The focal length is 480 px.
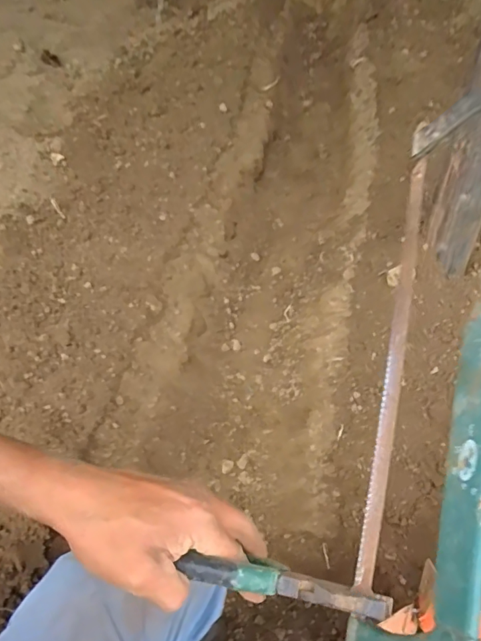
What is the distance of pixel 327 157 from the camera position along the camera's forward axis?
7.233 feet

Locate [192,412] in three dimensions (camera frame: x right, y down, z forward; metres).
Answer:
(-0.120, 0.239, 1.184)

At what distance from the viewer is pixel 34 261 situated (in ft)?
4.718

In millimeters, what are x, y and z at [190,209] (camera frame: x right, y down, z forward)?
(-142, -299, 1542)

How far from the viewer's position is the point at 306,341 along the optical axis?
1.268 metres

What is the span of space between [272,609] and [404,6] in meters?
2.643

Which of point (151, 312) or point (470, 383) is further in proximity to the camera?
point (151, 312)

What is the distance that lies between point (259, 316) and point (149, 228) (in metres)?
0.401

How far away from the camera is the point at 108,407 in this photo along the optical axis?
3.332ft

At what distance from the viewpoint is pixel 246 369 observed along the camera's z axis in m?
1.334

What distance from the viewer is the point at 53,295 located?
1.342 meters

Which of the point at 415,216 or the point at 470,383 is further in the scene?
the point at 415,216

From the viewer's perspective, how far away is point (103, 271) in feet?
4.445

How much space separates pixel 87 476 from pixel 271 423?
2.927 ft

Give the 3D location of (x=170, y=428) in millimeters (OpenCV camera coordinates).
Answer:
(-165, 265, 1115)

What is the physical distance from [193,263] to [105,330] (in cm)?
37.1

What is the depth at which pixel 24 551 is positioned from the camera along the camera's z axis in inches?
30.11

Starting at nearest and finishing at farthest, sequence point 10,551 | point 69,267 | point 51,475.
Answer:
1. point 51,475
2. point 10,551
3. point 69,267

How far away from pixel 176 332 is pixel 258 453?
0.385m

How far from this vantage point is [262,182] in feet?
6.576

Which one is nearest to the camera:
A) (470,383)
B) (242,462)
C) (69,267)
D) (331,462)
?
(470,383)

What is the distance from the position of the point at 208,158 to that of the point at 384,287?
2.836 ft

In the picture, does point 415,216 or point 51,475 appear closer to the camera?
point 51,475
